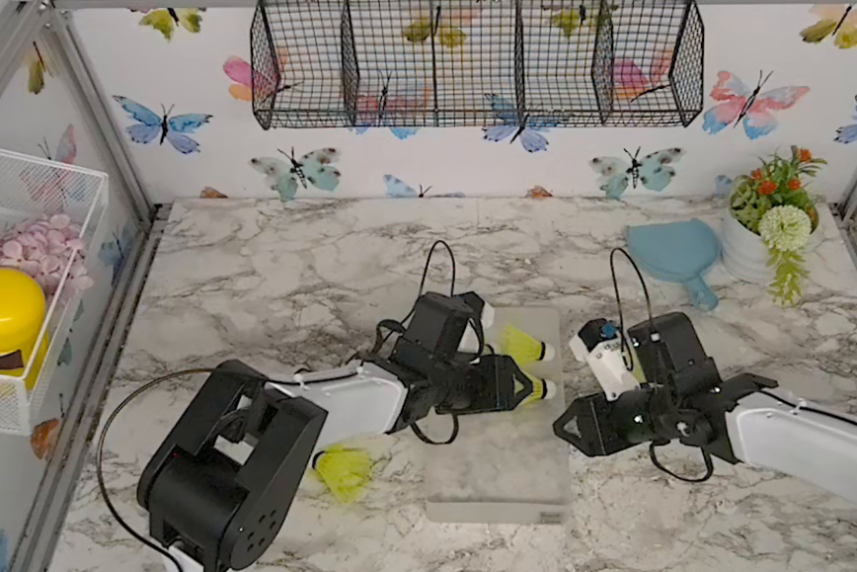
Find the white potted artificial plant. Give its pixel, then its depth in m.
(774, 210), 1.021 m
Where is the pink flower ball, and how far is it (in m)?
(51, 249), 0.705 m
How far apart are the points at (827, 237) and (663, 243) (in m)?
0.272
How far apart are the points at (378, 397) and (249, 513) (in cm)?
19.5
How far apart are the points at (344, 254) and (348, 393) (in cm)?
57.2
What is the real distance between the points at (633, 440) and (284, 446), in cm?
43.1
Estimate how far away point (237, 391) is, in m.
0.549
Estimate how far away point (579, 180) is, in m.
1.241
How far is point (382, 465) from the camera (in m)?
0.949
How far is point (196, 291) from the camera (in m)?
1.129
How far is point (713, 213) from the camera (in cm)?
123.4
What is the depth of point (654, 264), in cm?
115.2
